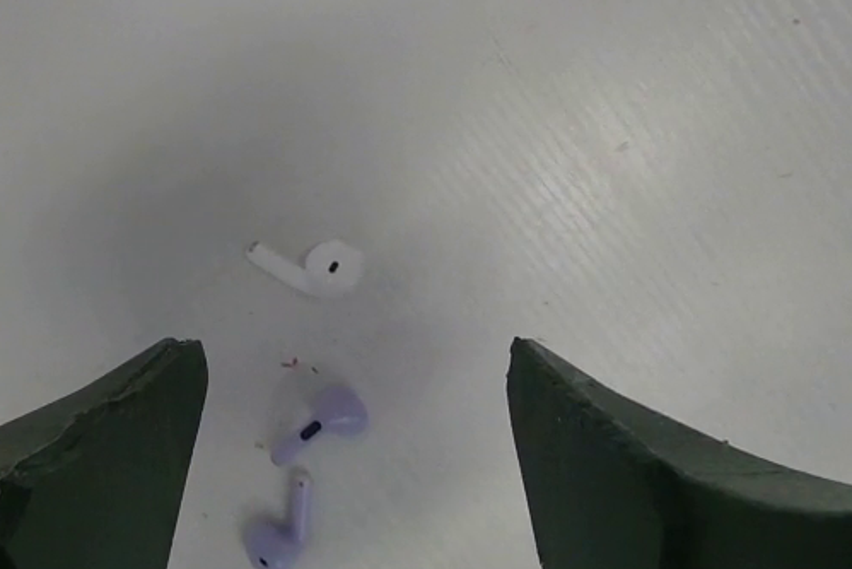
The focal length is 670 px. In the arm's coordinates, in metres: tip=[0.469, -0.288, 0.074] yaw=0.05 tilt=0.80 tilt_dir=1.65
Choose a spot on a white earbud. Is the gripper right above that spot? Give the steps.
White earbud: pixel (333, 267)
Spot straight below the gripper: (359, 321)
Offset right in the picture ≈ -0.008 m
Offset up in the picture ≈ 0.015 m
Picture right, in the arm's axes = (cos(yaw), sin(yaw)) = (cos(0.05), sin(0.05)) = (0.999, 0.050)
Picture up, in the arm's axes = (-sin(yaw), cos(yaw)) = (-0.050, 0.999)
Move = offset right · picture right + offset up · picture up = -0.008 · (0.999, 0.050) + 0.015 · (-0.050, 0.999) = (-0.009, 0.015) m
Target = tip + move = (0.469, -0.288) + (-0.009, 0.015) = (0.460, -0.273) m
Distance to move = √((-0.009)² + 0.015²) = 0.017 m
Lined up (within 0.02 m)? 0.017 < 0.02, so yes
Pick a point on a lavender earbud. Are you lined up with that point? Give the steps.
Lavender earbud: pixel (272, 544)
Spot straight below the gripper: (359, 321)
Offset right in the picture ≈ -0.026 m
Offset up in the picture ≈ -0.068 m
Picture right, in the arm's axes = (cos(yaw), sin(yaw)) = (cos(0.05), sin(0.05)) = (0.999, 0.050)
Picture up, in the arm's axes = (-sin(yaw), cos(yaw)) = (-0.050, 0.999)
Move = offset right · picture right + offset up · picture up = -0.026 · (0.999, 0.050) + (-0.068) · (-0.050, 0.999) = (-0.023, -0.069) m
Target = tip + move = (0.469, -0.288) + (-0.023, -0.069) = (0.446, -0.357) m
Distance to move = √((-0.023)² + (-0.069)²) = 0.073 m
Lined up (within 0.02 m)? 0.073 ≥ 0.02, so no
